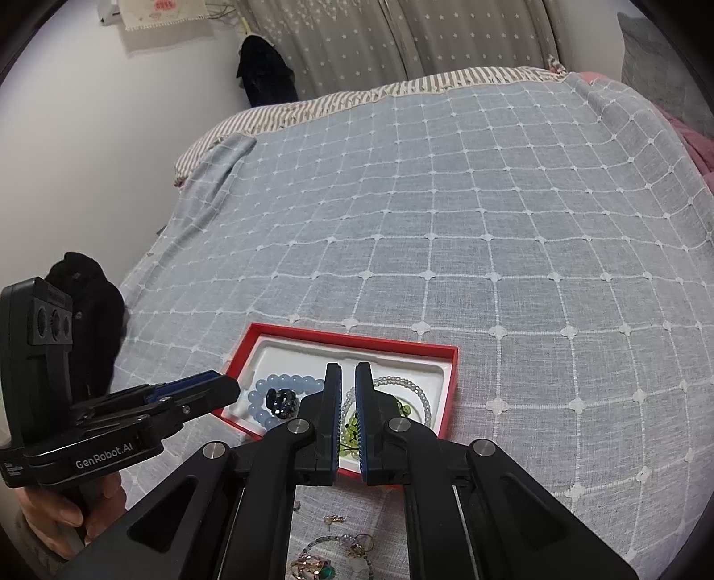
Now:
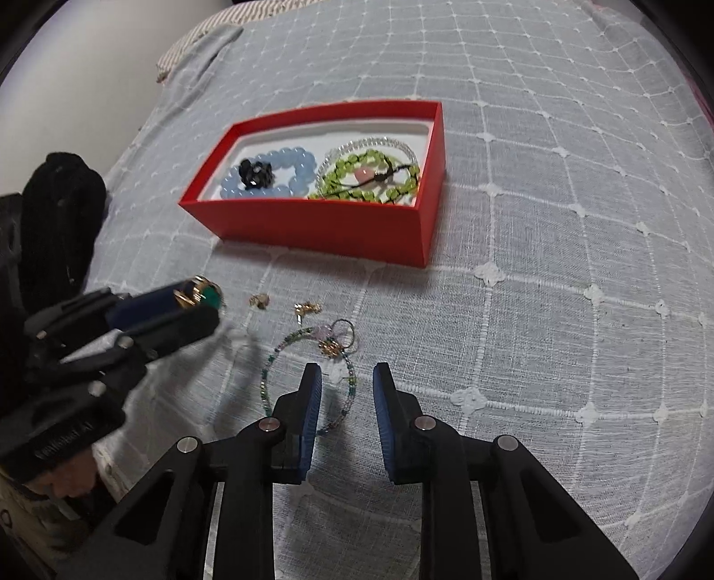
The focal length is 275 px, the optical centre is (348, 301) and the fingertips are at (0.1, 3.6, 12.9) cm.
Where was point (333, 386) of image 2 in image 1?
[355, 573]
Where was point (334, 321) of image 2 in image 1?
[357, 534]
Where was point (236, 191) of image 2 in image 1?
[264, 415]
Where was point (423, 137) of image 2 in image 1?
[438, 378]
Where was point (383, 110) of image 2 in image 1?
[400, 346]
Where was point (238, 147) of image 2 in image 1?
[260, 347]
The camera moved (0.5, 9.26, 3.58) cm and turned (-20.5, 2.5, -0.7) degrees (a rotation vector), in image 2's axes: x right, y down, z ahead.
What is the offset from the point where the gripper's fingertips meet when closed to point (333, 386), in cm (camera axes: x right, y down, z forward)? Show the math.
Same point in image 1: (355, 573)
Lens distortion: too large to triangulate
Depth ≈ 14.4 cm
Right of the camera = (x − centre x) × depth ÷ focal length = (333 − 348) × 14.4 ÷ 275 = -0.8 cm
Down from the camera = (y − centre y) × depth ÷ focal length = (386 − 301) × 14.4 ÷ 275 = 4.5 cm
From the fingertips = (right, down, depth) − fingertips = (-0.8, 4.5, 14.4) − (0.1, 3.6, 12.9) = (-0.9, 0.9, 1.5) cm
Between the fingers? maybe
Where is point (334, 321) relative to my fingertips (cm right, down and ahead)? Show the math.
Same point in image 1: (357, 534)
Lens distortion: too large to triangulate
Depth ≈ 16.0 cm
Right of the camera = (x − centre x) × depth ÷ focal length = (334 − 348) × 16.0 ÷ 275 = -0.8 cm
Down from the camera = (y − centre y) × depth ÷ focal length = (321 − 301) × 16.0 ÷ 275 = 1.2 cm
From the fingertips = (right, down, depth) − fingertips = (-0.8, 1.2, 16.0) − (0.1, 3.6, 12.9) = (-0.9, -2.4, 3.1) cm
Between the fingers? no
